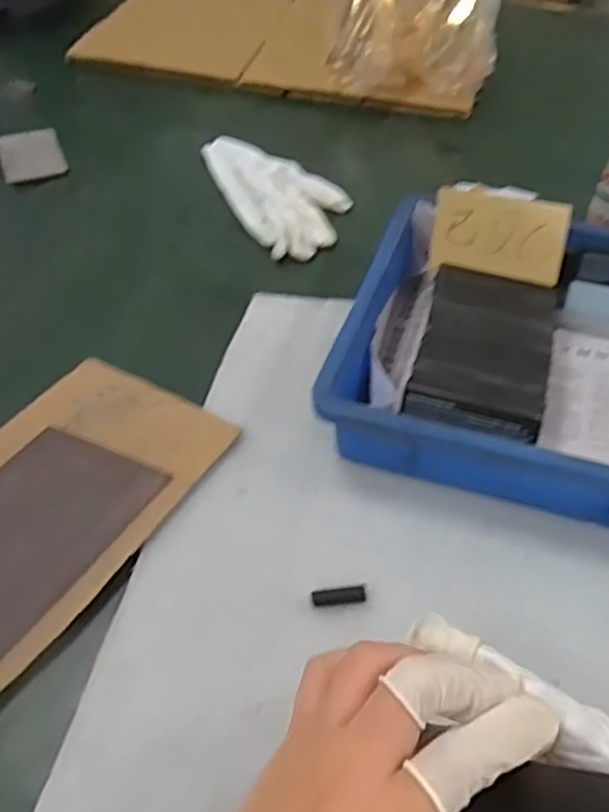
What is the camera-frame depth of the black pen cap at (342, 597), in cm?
37.6
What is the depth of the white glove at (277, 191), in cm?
64.1
